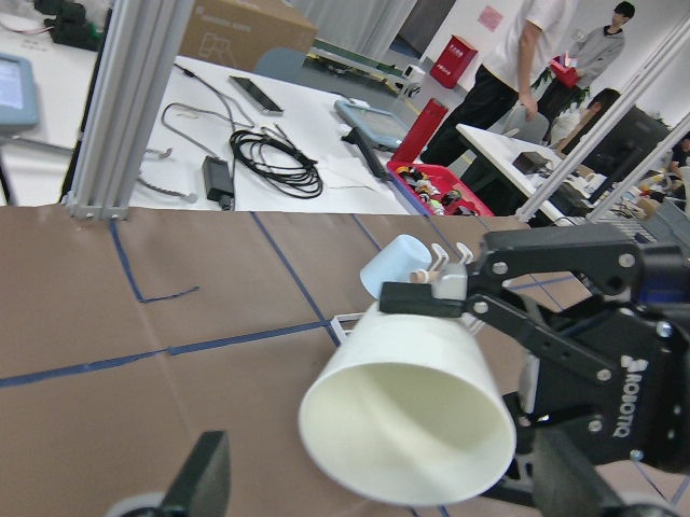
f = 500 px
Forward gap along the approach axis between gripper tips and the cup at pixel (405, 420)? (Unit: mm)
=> approximately 75 millimetres
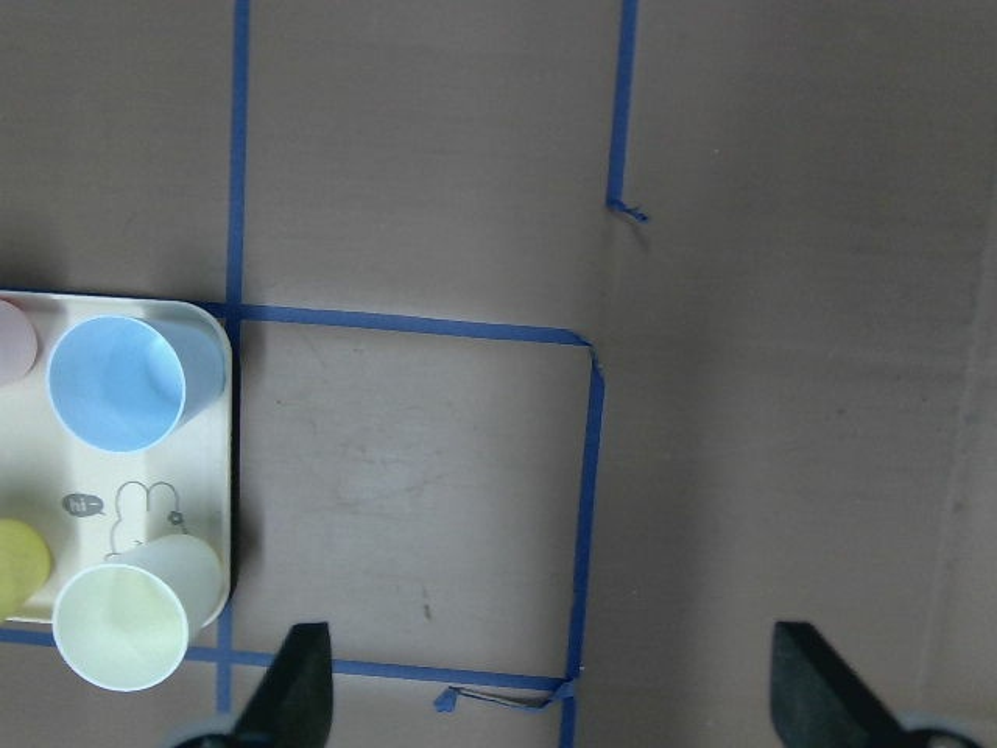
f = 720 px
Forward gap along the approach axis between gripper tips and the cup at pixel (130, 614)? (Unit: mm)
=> approximately 290 millimetres
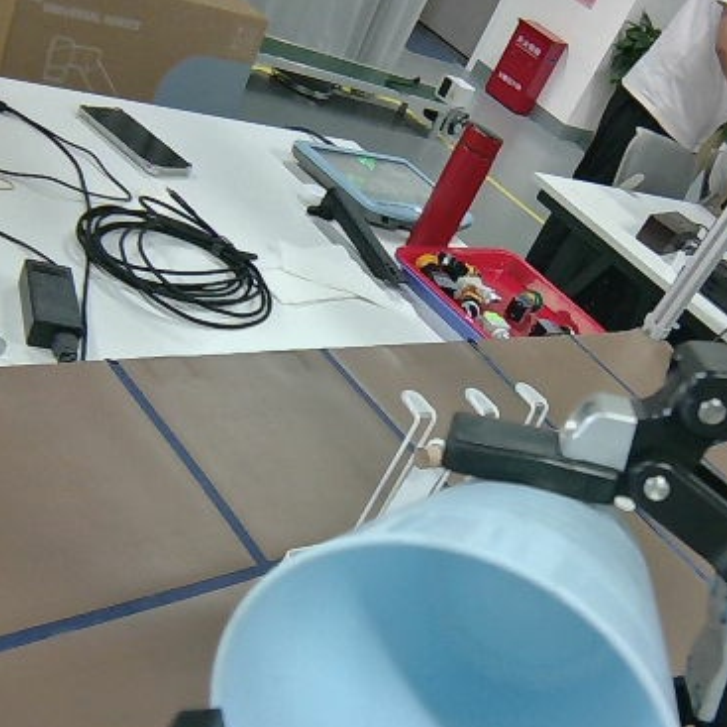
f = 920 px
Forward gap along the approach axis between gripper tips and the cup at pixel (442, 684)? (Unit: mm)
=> approximately 47 millimetres
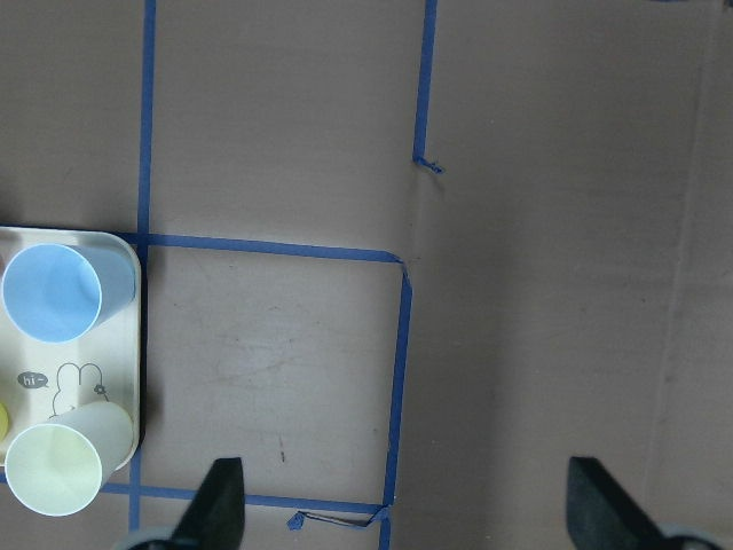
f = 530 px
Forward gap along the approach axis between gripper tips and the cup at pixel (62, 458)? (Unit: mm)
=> approximately 296 millimetres
